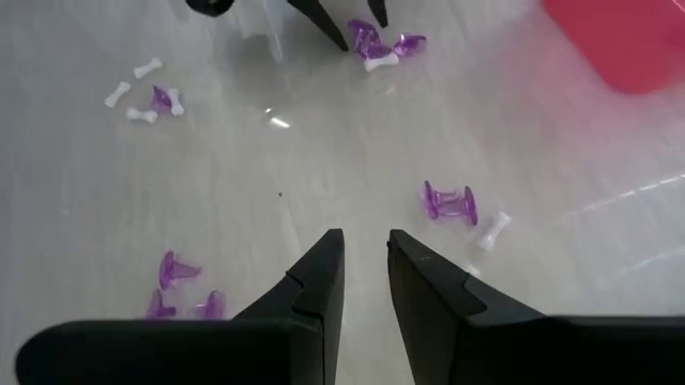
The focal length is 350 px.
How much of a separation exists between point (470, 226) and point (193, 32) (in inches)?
10.73

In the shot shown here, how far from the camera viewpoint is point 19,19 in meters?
0.339

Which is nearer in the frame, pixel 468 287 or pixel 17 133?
pixel 468 287

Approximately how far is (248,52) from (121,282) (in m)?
0.192

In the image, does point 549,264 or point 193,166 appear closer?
point 549,264

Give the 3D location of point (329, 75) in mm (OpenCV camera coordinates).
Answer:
(-9, -86, 260)

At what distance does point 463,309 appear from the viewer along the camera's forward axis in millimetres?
61

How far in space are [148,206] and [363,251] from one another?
15.2cm

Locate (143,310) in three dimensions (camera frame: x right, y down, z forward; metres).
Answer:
(-0.121, 0.074, 0.213)

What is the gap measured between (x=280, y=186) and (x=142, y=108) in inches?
5.45

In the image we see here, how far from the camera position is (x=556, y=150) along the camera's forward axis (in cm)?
21.5

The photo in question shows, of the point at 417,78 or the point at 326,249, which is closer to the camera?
the point at 326,249

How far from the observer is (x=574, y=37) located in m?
0.236

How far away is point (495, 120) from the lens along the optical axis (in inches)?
8.98

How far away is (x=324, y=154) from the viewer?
0.773 ft

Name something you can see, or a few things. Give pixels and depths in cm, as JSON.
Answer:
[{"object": "bone", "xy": [495, 231], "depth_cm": 20.1}]

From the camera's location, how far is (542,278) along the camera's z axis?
0.189 meters

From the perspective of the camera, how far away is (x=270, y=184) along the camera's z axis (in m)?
0.233
